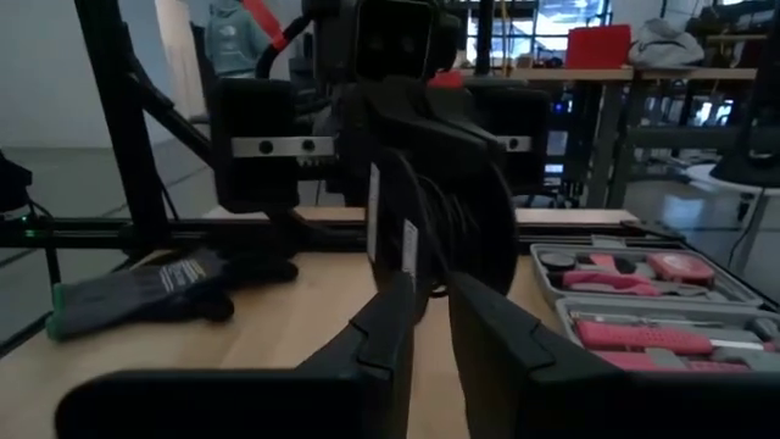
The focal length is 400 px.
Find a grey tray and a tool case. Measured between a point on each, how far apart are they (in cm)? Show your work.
Grey tray: at (740, 298), depth ≈ 39.3 cm
Tool case: at (648, 274), depth ≈ 44.5 cm
Gap across the image ≈ 6.1 cm
Depth gap = 44.5 - 39.3 = 5.2 cm
Total distance = sqrt(gap across the image^2 + depth gap^2) = sqrt(6.1^2 + 5.2^2) = 8.0 cm
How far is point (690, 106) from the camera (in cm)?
231.4
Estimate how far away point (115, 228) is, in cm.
59.5
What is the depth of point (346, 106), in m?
0.186
